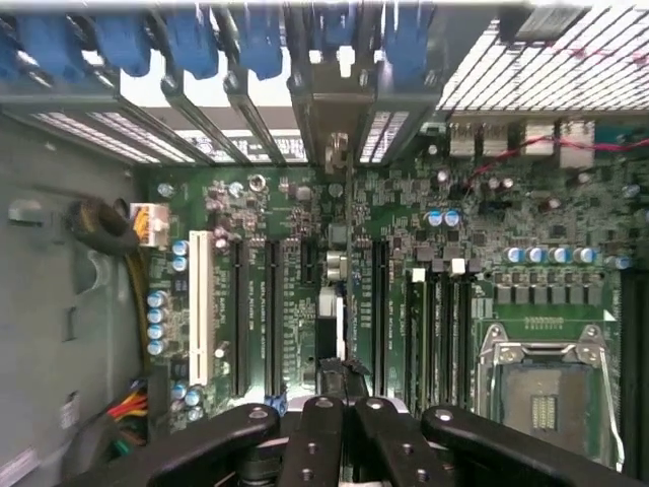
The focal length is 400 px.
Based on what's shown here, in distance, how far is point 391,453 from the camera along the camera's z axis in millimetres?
83

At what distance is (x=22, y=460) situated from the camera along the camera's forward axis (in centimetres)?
15.1

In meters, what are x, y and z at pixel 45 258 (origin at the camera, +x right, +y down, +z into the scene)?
(-0.114, 0.004, 0.162)

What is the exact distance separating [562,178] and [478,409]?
14.2cm

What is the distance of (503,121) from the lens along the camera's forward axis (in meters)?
0.206

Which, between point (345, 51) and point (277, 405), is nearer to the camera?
point (345, 51)

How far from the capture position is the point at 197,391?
0.230 metres

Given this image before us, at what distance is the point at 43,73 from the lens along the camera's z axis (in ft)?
0.403

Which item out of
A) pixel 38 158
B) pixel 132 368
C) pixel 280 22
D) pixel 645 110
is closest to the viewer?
pixel 280 22

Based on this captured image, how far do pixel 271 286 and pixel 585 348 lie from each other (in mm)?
184

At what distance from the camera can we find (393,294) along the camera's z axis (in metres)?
0.231

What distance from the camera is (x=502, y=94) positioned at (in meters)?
0.174

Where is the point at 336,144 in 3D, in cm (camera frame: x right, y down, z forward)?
(0.6, -4.7, 18.1)

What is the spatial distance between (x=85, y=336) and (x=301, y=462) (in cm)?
15.4

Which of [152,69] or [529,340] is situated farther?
[529,340]

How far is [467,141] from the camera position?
0.707 ft

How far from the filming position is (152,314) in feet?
0.743

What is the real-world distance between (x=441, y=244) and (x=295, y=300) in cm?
9.1

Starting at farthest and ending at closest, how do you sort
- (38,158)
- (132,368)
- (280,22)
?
(132,368) → (38,158) → (280,22)

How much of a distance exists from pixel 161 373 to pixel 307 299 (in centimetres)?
9.2

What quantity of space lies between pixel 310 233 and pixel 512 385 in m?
0.146

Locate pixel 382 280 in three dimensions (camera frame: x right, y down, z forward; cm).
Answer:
(3.4, 1.9, 22.9)

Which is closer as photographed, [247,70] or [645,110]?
[247,70]
